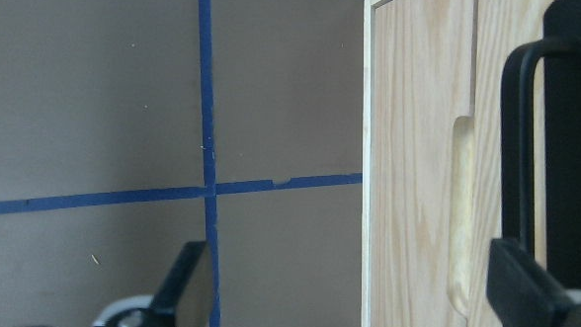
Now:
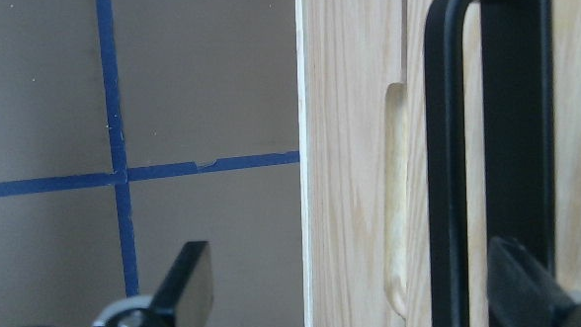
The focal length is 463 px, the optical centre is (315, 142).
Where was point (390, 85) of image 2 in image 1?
[458, 117]
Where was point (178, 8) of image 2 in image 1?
[265, 47]
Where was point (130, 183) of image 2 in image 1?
[218, 196]
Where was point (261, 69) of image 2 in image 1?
[331, 100]
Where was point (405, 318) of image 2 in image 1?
[467, 318]
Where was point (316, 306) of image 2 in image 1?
[375, 314]
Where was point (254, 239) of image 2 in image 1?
[319, 251]
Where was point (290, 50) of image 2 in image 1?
[356, 84]
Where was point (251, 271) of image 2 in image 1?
[316, 279]
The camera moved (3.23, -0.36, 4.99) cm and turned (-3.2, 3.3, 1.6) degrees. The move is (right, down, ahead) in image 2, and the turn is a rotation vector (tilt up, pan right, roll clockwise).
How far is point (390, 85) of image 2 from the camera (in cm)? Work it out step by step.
Same point in image 1: (458, 117)
Lens distortion: small
Without the rotation = (458, 117) rotated by (3.2, -3.3, -1.6) degrees = (429, 88)
Shift in x = 429 - 390 = 39 px
Pixels from centre = 429 - 315 = 114 px
Depth = (focal length · move right - pixels from centre · move ahead) / shift = (463 · 3.23 - 114 · 4.99) / 39 = (1495.49 - 568.86) / 39 = 926.63 / 39 = 23.8 cm
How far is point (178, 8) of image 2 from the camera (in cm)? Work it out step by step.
Same point in image 1: (265, 47)
Lens distortion: small
Without the rotation = (265, 47) rotated by (3.2, -3.3, -1.6) degrees = (234, 21)
Shift in x = 234 - 178 = 56 px
Pixels from centre = 234 - 315 = -81 px
Depth = (focal length · move right - pixels from centre · move ahead) / shift = (463 · 3.23 - (-81) · 4.99) / 56 = (1495.49 - (-404.19)) / 56 = 1899.68 / 56 = 33.9 cm
